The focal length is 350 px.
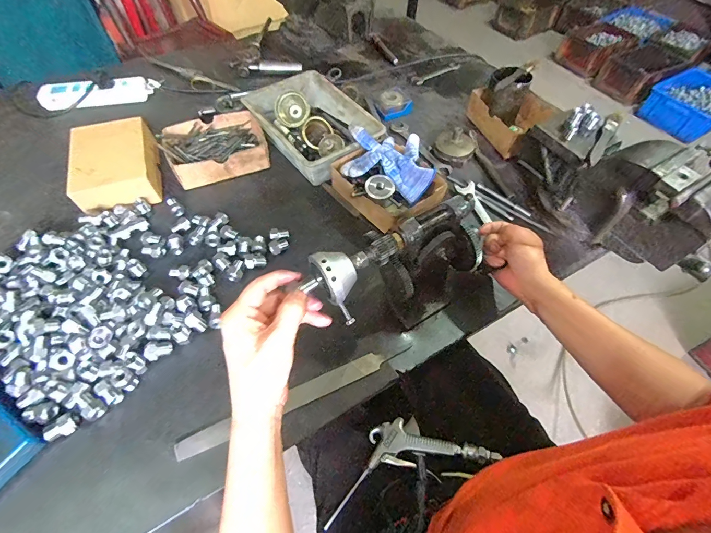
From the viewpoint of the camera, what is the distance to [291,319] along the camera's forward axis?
28.5cm

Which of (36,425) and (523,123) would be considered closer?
(36,425)

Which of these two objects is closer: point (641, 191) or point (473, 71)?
point (641, 191)

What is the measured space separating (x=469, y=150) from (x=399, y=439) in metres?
0.526

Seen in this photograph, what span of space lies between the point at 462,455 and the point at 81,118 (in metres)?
0.958

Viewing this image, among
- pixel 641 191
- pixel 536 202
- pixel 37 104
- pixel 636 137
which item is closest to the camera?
pixel 641 191

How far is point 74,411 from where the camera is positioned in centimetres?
40.0

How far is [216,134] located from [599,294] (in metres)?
1.420

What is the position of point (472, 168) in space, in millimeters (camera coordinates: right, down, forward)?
(225, -190, 679)

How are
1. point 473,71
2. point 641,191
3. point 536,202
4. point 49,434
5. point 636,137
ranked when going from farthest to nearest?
point 636,137, point 473,71, point 536,202, point 641,191, point 49,434

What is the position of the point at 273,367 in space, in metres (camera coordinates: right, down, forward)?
(-0.066, 0.081, 0.281)

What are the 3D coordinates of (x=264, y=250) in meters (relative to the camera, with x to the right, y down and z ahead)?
(-0.141, -0.025, 0.547)

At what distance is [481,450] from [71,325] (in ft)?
1.840

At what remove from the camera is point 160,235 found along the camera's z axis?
0.560 metres

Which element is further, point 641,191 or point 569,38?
point 569,38

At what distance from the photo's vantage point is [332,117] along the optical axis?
0.725 m

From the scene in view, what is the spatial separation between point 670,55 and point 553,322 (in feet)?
8.449

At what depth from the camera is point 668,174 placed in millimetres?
463

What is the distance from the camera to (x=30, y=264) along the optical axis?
1.704 ft

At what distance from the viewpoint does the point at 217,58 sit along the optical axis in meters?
1.606

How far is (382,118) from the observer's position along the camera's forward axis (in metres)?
0.769

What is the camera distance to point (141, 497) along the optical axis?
37.4 cm

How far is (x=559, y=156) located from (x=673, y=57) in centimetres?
231.7
